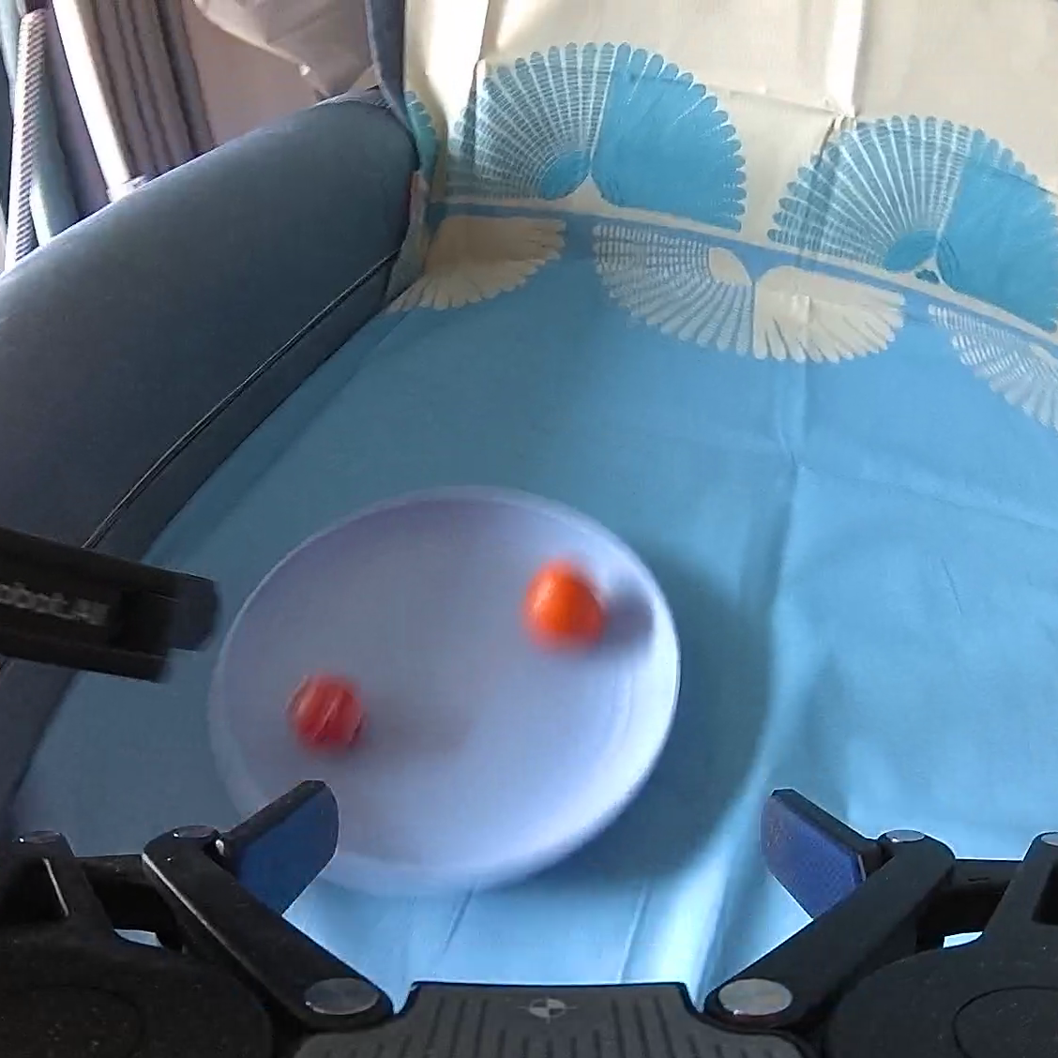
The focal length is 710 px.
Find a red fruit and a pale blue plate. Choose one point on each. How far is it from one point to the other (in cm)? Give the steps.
Red fruit: pixel (324, 711), depth ≈ 26.7 cm
Pale blue plate: pixel (463, 826), depth ≈ 25.5 cm
Offset across the image ≈ 7.0 cm
Depth offset = 26.7 - 25.5 = 1.2 cm
Distance = sqrt(offset across the image^2 + depth offset^2) = sqrt(7.0^2 + 1.2^2) = 7.1 cm
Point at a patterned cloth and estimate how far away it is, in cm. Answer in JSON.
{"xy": [838, 470], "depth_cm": 38.1}
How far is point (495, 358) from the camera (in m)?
0.456
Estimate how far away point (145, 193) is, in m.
0.359
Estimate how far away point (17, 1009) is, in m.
0.044
